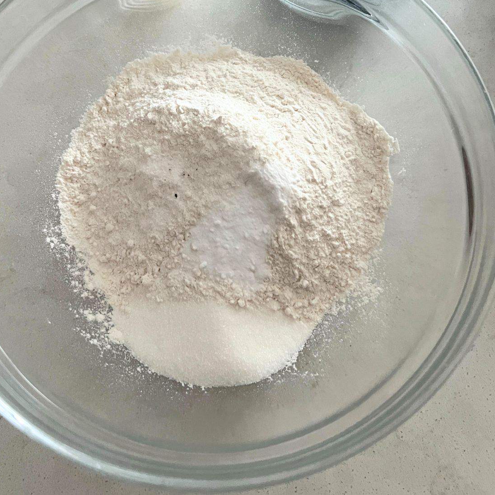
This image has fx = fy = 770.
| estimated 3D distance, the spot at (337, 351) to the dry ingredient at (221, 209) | 9.6 cm. |
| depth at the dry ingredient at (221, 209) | 38.7 cm. |
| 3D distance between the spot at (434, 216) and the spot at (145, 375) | 17.2 cm. |
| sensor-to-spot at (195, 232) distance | 38.9 cm. |
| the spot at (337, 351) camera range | 40.0 cm. |
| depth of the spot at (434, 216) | 40.9 cm. |
